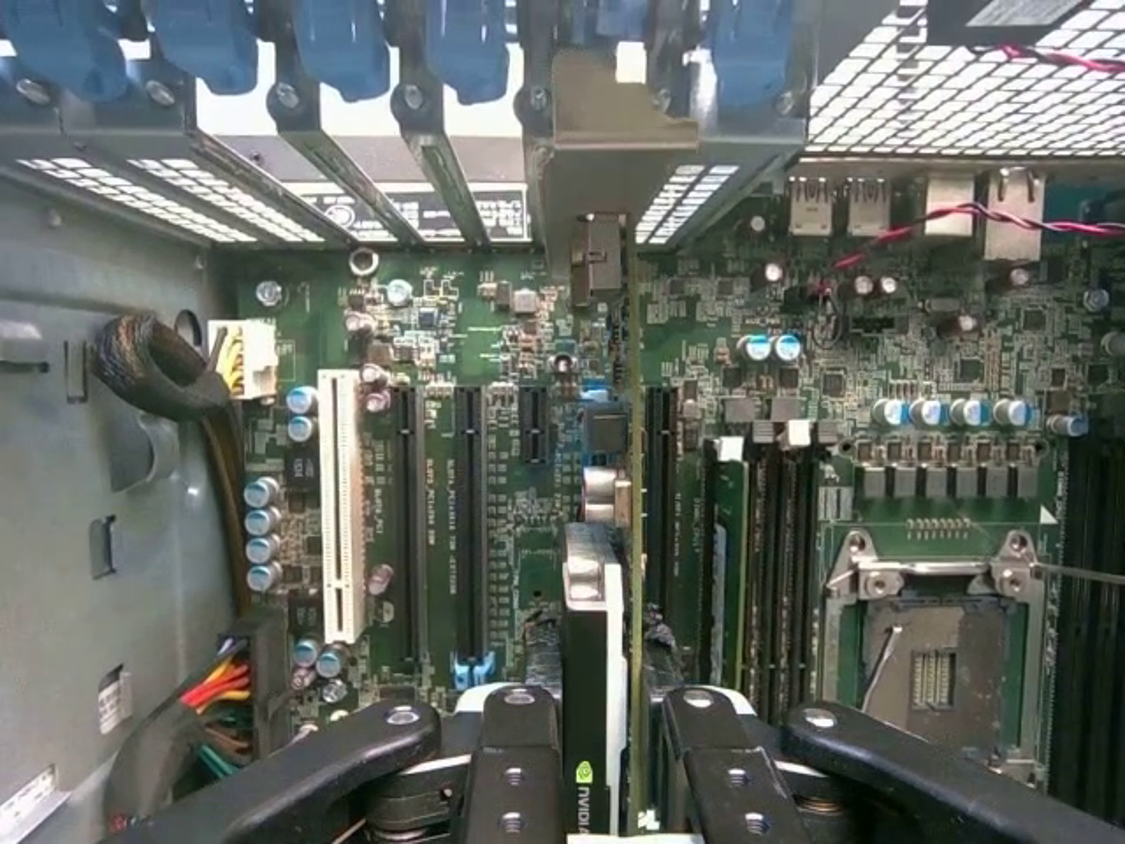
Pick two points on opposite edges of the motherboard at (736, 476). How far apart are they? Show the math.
Actual size ~ 27.4 cm
Endpoints: (246, 440), (1063, 500)
Size in pixels = sqrt((1063 - 246)**2 + (500 - 440)**2) = 819 px
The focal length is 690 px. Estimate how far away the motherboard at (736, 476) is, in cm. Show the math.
Depth = focal length * actual size / size in pixels = 690 * 27.4 / 819 = 23.1 cm
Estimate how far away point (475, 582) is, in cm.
22.7
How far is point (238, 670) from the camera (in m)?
0.202
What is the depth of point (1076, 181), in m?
0.207
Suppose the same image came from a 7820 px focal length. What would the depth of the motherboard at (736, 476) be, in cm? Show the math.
Depth = focal length * actual size / size in pixels = 7820 * 27.4 / 819 = 261.6 cm
